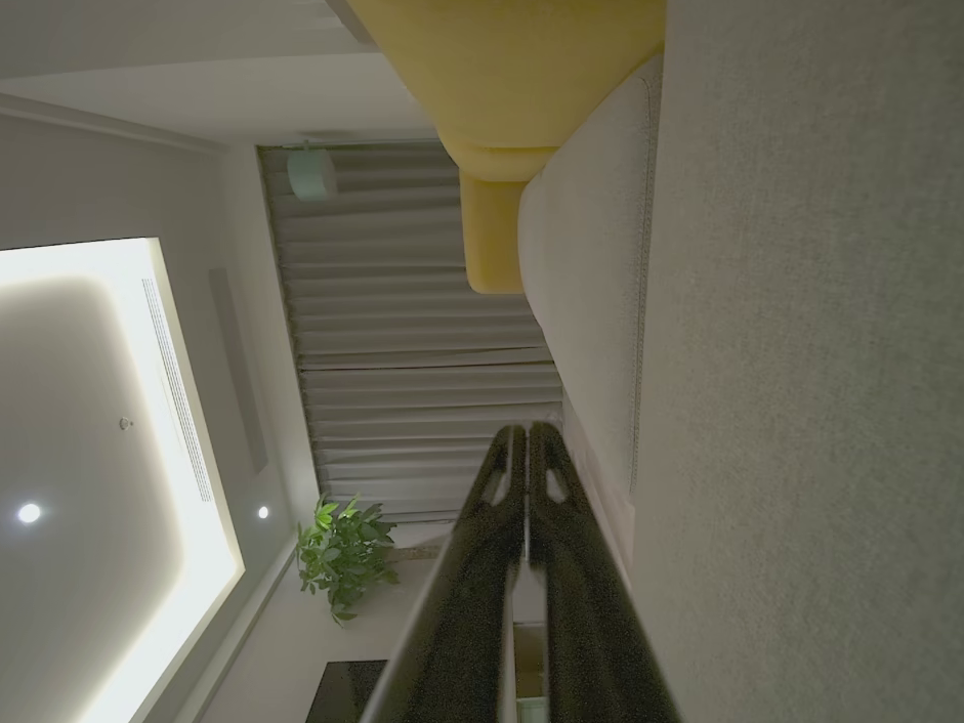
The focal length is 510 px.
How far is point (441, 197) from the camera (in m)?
3.557
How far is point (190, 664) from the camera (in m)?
2.894
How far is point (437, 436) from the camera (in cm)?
414.7
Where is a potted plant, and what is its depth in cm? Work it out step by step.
Position in the image: (345, 542)
Edge pixels: (302, 586), (382, 521)
Span in the image = sqrt((382 - 302)^2 + (586 - 521)^2) = 103 px
Physical span: about 69.0 cm
Distance = focal length * physical span / span in the image = 510 * 69.0 / 103 = 341.7 cm
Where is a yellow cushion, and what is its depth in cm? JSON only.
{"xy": [492, 199], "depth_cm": 269.0}
